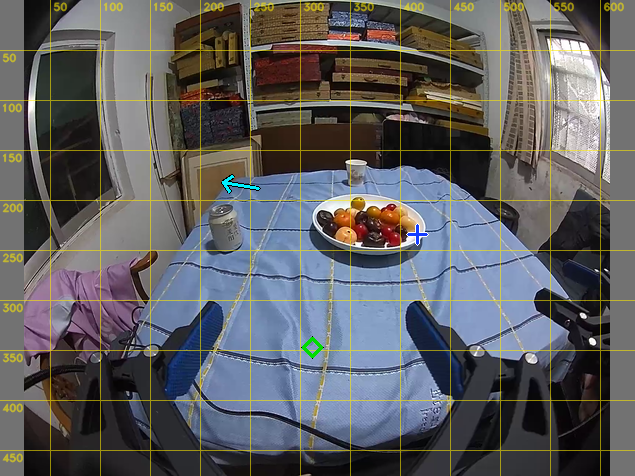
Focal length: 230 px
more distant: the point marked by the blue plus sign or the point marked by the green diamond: The point marked by the blue plus sign.
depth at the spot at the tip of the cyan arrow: 1.513 m.
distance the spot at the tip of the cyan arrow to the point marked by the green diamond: 1.514 m.
